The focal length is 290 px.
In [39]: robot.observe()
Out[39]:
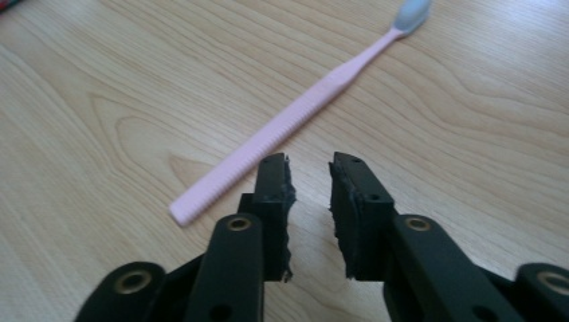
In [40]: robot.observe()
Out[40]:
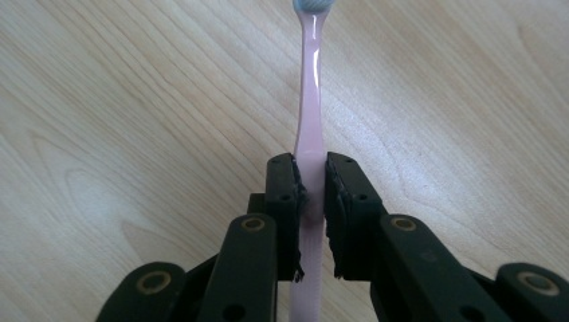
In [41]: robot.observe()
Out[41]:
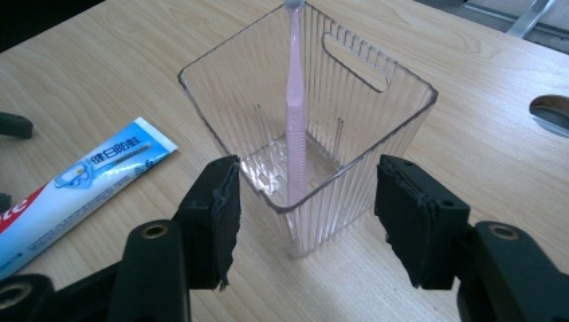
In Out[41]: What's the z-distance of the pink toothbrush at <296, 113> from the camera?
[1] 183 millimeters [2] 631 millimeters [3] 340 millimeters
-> 1
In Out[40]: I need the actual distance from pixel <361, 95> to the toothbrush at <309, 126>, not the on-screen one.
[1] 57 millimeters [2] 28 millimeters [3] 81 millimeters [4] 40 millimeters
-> 3
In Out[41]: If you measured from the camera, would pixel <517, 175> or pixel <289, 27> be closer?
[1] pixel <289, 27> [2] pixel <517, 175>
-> 1
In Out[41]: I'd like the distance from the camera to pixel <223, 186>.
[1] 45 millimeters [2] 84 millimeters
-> 2
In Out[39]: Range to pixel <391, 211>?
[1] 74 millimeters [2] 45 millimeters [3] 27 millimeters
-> 1
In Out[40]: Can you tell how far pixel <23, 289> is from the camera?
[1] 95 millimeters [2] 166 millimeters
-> 2
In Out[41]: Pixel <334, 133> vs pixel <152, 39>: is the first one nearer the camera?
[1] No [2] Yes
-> 2
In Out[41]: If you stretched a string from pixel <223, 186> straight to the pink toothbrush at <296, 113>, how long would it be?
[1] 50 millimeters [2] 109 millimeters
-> 2
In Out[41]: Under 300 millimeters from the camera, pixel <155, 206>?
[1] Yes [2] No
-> 1
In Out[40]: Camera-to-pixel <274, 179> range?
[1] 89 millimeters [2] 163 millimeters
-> 1
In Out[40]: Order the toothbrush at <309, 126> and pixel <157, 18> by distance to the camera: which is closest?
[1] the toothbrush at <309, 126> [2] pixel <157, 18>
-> 1
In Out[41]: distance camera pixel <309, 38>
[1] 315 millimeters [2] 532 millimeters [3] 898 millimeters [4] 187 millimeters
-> 4
